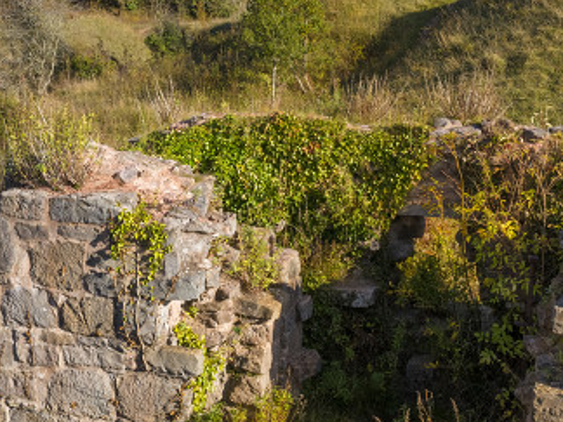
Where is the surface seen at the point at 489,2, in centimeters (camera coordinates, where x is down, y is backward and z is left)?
(-506, -1620, -504)

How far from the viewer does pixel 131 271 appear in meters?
4.66

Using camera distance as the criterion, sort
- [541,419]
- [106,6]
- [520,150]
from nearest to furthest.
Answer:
[541,419] → [520,150] → [106,6]

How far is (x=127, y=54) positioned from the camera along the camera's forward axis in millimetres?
21672

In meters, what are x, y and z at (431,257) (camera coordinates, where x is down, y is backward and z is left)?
(0.42, -6.73, -1.44)

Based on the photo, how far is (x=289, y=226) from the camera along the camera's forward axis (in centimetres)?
725

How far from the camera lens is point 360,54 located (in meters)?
16.6

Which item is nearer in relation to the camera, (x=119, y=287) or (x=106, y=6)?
(x=119, y=287)

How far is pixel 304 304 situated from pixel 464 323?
1.48m

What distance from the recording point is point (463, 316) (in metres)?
6.57

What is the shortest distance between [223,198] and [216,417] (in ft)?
7.97

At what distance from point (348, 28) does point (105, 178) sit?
1336cm

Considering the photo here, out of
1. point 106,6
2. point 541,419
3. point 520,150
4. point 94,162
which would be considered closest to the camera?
point 541,419

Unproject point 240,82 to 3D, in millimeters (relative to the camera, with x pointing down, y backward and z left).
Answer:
(-2690, -14099, 845)

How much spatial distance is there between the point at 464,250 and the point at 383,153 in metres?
1.32

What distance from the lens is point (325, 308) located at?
6.89 metres

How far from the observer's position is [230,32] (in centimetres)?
2068

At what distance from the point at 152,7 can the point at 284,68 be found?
15.9m

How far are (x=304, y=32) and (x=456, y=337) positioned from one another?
8.98 metres

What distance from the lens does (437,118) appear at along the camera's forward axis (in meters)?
8.32

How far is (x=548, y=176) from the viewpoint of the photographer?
6.05 m

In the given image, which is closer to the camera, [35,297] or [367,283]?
[35,297]

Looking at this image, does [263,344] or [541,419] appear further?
[263,344]
